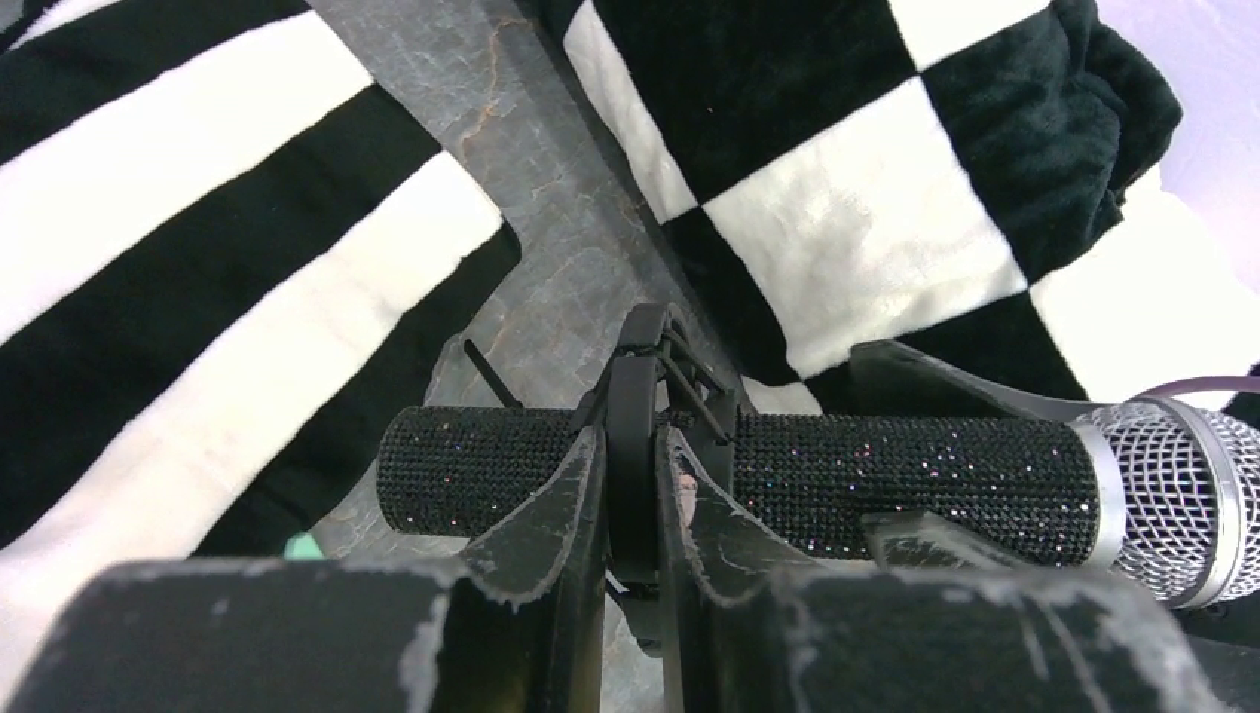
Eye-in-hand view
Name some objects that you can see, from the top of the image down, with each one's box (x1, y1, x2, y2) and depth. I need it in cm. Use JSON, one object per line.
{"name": "black white checkered blanket", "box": [538, 0, 1260, 411], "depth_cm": 35.9}
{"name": "green object", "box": [284, 533, 325, 560], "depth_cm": 31.5}

